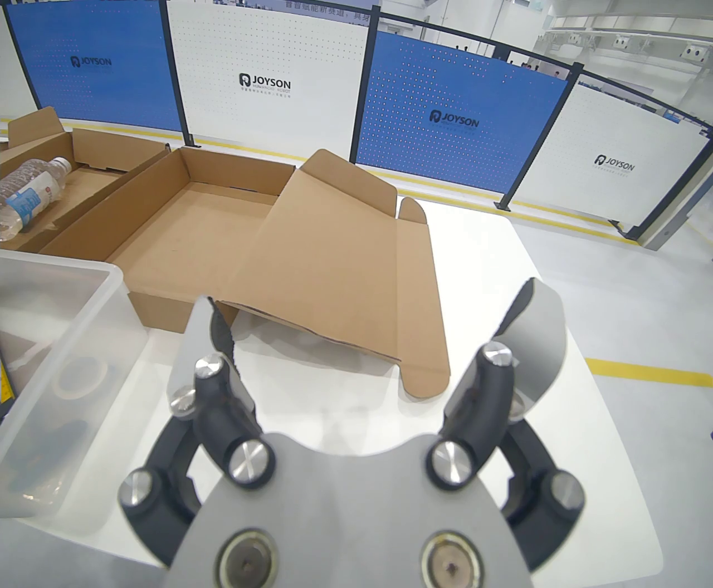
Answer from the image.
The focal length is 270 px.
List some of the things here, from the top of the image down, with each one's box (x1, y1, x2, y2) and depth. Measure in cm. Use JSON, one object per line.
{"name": "white partition panel", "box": [168, 2, 368, 157], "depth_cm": 199.2}
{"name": "blue partition panel", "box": [357, 32, 566, 193], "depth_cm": 202.6}
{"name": "white partition panel", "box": [515, 85, 707, 225], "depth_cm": 204.9}
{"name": "open cardboard box", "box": [42, 148, 450, 398], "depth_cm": 36.3}
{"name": "tape roll", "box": [52, 356, 109, 401], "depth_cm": 19.5}

